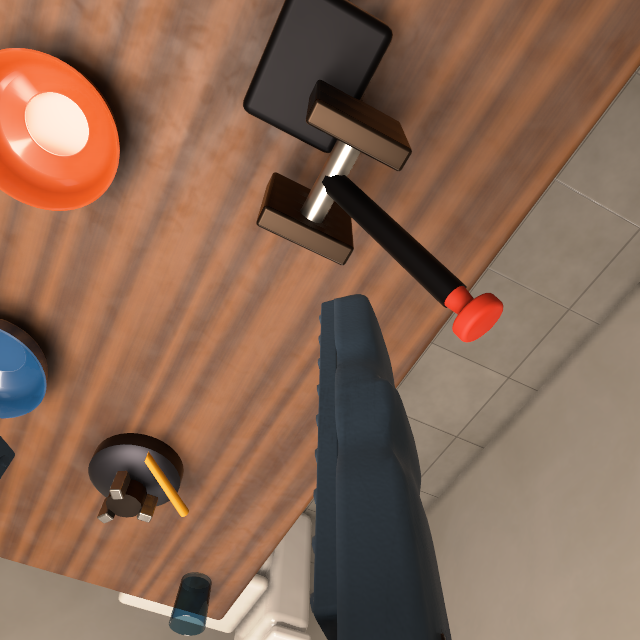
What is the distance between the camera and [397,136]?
527mm

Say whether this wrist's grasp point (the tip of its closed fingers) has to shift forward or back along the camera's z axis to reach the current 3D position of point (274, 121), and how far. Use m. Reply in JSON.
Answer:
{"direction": "forward", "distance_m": 0.459}

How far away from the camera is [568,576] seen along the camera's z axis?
1474 mm

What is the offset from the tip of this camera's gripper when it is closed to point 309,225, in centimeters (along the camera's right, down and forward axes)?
(-1.3, -9.8, 41.8)

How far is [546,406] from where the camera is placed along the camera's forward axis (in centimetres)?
182.2

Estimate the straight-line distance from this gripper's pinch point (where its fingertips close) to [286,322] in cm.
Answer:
65.5

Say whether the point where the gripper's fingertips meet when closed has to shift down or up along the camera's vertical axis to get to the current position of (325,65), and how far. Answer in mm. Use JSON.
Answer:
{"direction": "up", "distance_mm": 261}

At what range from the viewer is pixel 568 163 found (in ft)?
4.867

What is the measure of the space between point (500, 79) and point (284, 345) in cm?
43.6

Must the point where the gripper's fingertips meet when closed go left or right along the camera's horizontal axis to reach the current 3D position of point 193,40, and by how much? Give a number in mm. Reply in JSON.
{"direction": "left", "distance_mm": 138}

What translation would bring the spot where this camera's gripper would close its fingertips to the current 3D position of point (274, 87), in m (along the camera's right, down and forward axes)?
(-0.050, -0.243, 0.441)

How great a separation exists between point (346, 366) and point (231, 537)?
1.032 meters

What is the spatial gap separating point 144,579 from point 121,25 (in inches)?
38.99

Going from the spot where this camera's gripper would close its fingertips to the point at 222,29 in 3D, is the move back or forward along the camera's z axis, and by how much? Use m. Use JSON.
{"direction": "forward", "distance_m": 0.458}

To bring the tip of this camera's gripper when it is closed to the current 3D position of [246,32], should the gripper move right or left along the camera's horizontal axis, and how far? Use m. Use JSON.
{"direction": "left", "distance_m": 0.081}

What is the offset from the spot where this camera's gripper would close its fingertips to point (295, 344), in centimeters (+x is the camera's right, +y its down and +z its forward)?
(-3.8, 3.1, 67.3)

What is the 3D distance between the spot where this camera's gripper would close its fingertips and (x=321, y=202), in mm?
437

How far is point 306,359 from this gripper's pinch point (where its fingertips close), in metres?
0.689

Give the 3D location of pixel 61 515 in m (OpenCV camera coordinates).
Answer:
(-0.468, 0.354, 1.020)

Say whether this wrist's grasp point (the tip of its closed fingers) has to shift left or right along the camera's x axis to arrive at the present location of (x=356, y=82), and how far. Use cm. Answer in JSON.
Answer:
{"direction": "right", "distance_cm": 3.4}
